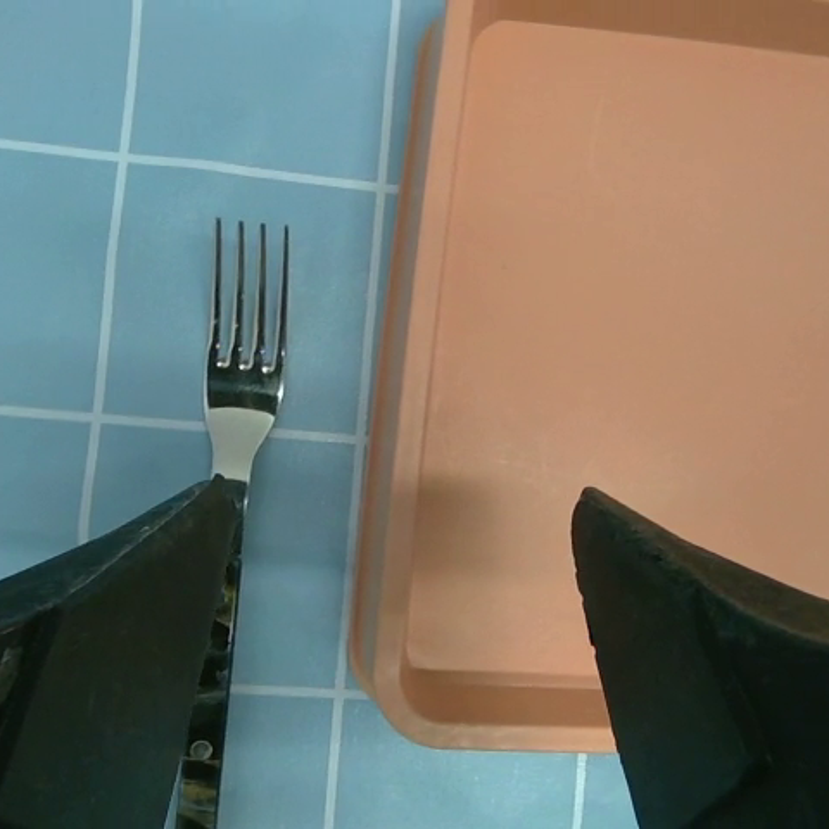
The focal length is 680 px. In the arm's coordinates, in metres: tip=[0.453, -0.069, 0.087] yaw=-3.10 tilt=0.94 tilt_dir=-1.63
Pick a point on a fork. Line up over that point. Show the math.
Fork: at (242, 396)
Where the gripper would land: (382, 496)
Error right in the image ≈ -0.041 m
Error up in the image ≈ 0.030 m
Image right, in the arm's axes = (cos(yaw), sin(yaw)) = (cos(-3.10), sin(-3.10)) = (-0.999, -0.042)
Image up, in the arm's axes = (-sin(yaw), cos(yaw)) = (0.042, -0.999)
Move = error right × image right + error up × image up = -0.041 × (-0.999, -0.042) + 0.030 × (0.042, -0.999) = (0.042, -0.028) m
New position = tip + move = (0.453, -0.069) + (0.042, -0.028) = (0.495, -0.097) m
Length of the move = √(0.042² + (-0.028)²) = 0.050 m
Lined up before the move (within 0.02 m)? 0.050 ≥ 0.02, so no
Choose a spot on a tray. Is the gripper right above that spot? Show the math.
Tray: at (681, 292)
Where the gripper would land: (382, 496)
Error right in the image ≈ 0.097 m
Error up in the image ≈ 0.063 m
Image right, in the arm's axes = (cos(yaw), sin(yaw)) = (cos(-3.10), sin(-3.10)) = (-0.999, -0.042)
Image up, in the arm's axes = (-sin(yaw), cos(yaw)) = (0.042, -0.999)
Move = error right × image right + error up × image up = 0.097 × (-0.999, -0.042) + 0.063 × (0.042, -0.999) = (-0.094, -0.067) m
New position = tip + move = (0.453, -0.069) + (-0.094, -0.067) = (0.359, -0.136) m
Length of the move = √((-0.094)² + (-0.067)²) = 0.115 m
Lined up (within 0.02 m)? 0.115 ≥ 0.02, so no
